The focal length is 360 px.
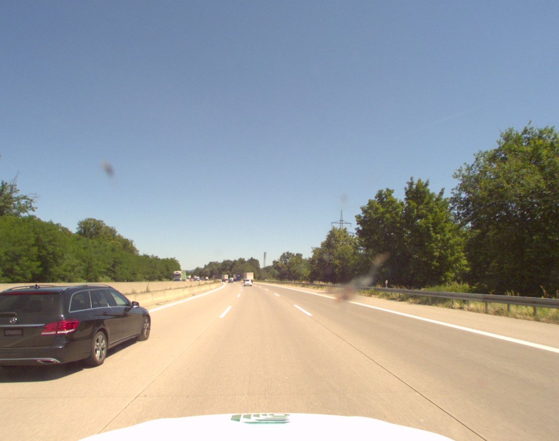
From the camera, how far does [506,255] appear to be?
2083 centimetres

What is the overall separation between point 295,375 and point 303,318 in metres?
8.33

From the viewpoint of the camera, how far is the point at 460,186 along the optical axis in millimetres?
23135

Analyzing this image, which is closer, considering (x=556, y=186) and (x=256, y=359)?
(x=256, y=359)

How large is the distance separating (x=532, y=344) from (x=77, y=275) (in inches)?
2646

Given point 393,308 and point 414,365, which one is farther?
point 393,308

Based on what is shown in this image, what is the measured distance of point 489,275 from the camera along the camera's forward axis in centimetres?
2156

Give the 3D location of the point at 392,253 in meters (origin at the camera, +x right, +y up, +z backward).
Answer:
(11.30, -3.51, -37.52)

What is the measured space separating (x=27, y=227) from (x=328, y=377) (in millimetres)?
53415

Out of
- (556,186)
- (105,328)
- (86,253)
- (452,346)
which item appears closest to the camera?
(105,328)

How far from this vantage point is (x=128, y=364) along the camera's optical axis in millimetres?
6285

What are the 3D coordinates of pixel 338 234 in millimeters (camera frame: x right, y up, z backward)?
(9891, -2672, -63876)

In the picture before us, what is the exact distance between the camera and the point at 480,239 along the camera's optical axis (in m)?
22.5

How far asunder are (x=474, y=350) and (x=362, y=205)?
1243 inches

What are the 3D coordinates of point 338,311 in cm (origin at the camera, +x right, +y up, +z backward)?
(267, -411, -1631)

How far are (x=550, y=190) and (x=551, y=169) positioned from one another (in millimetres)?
1553

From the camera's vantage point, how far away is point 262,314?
1547 centimetres

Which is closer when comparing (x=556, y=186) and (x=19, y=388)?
(x=19, y=388)

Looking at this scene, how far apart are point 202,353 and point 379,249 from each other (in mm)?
33340

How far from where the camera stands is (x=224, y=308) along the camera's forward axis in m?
19.1

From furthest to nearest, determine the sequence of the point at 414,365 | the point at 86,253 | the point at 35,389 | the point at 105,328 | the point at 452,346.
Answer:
the point at 86,253
the point at 452,346
the point at 105,328
the point at 414,365
the point at 35,389

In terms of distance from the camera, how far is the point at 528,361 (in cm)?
638

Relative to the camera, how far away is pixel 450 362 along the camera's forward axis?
6268 mm
